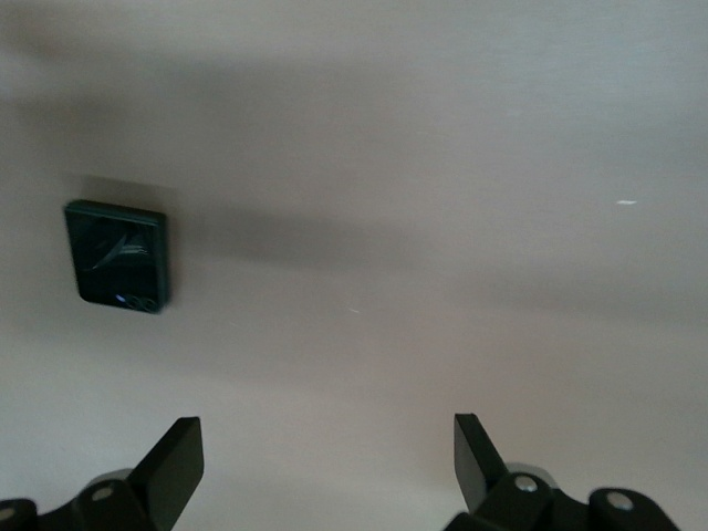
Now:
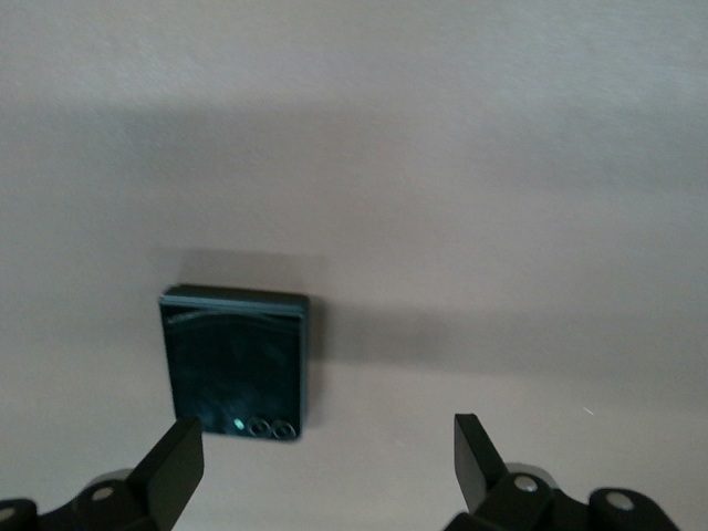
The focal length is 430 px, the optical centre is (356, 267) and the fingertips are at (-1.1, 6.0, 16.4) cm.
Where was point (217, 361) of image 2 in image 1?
[103, 252]
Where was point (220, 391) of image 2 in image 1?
[107, 274]
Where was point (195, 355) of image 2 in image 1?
[88, 247]
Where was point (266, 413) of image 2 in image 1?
[136, 291]
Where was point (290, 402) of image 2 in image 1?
[153, 285]
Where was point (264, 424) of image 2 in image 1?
[136, 299]
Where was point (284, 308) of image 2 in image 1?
[143, 219]
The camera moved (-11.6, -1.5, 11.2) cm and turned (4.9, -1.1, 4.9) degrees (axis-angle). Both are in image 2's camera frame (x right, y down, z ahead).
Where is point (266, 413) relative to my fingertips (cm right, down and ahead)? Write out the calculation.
Match in image 1: (136, 291)
Lens distortion: small
Without the rotation = (136, 291) rotated by (-4.9, 1.1, -4.9) degrees = (149, 346)
Parallax in x = 149 − 266 = -117 px
Pixels from centre = 149 − 356 = -207 px
Depth = (focal length × move right − pixels from centre × move ahead) / parallax = (430 × (-11.6) − (-207) × 11.2) / (-117) = (-4988 − (-2318.4)) / (-117) = -2669.6 / (-117) = 22.8 cm
Right of the camera = (x − centre x) × depth / focal length = (266 − 356) × 22.8 / 430 = -4.8 cm
Down from the camera = (y − centre y) × depth / focal length = (413 − 267) × 22.8 / 430 = 7.7 cm
Offset = (right, down, depth) − fingertips = (-4.8, 7.7, 22.8) − (-1.1, 6.0, 16.4) = (-3.7, 1.7, 6.4) cm
Between the fingers? no
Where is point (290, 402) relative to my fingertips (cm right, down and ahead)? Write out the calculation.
Match in image 1: (153, 285)
Lens distortion: small
Without the rotation = (153, 285) rotated by (-4.9, 1.1, -4.9) degrees = (165, 339)
Parallax in x = 165 − 290 = -125 px
Pixels from centre = 165 − 356 = -191 px
Depth = (focal length × move right − pixels from centre × move ahead) / parallax = (430 × (-11.6) − (-191) × 11.2) / (-125) = (-4988 − (-2139.2)) / (-125) = -2848.8 / (-125) = 22.8 cm
Right of the camera = (x − centre x) × depth / focal length = (290 − 356) × 22.8 / 430 = -3.5 cm
Down from the camera = (y − centre y) × depth / focal length = (402 − 267) × 22.8 / 430 = 7.2 cm
Offset = (right, down, depth) − fingertips = (-3.5, 7.2, 22.8) − (-1.1, 6.0, 16.4) = (-2.4, 1.2, 6.4) cm
Between the fingers? no
